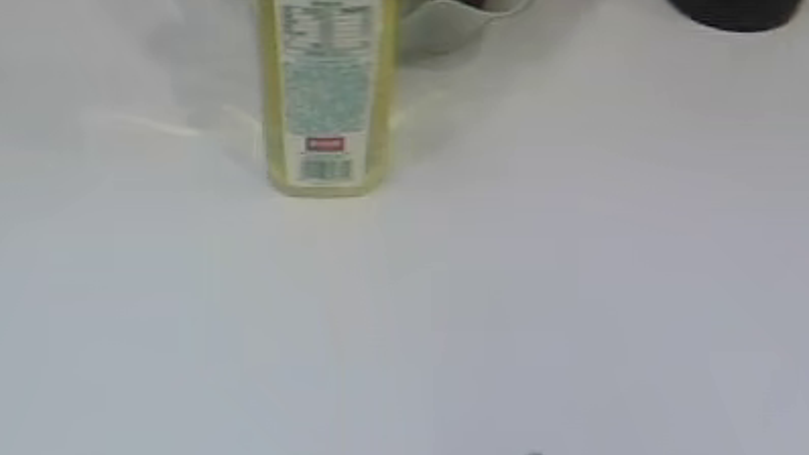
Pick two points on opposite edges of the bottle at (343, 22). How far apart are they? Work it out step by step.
Real size: about 5.9 cm
Edges: (257, 22), (397, 22)
Size in pixels = 397 - 257 = 140 px
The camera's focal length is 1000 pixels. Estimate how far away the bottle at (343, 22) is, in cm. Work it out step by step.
Distance = focal length * real size / size in pixels = 1000 * 5.9 / 140 = 42.1 cm
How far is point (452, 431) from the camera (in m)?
0.408
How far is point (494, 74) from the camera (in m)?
0.554
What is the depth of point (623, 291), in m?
0.456
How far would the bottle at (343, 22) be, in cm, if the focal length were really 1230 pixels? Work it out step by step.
Distance = focal length * real size / size in pixels = 1230 * 5.9 / 140 = 51.8 cm
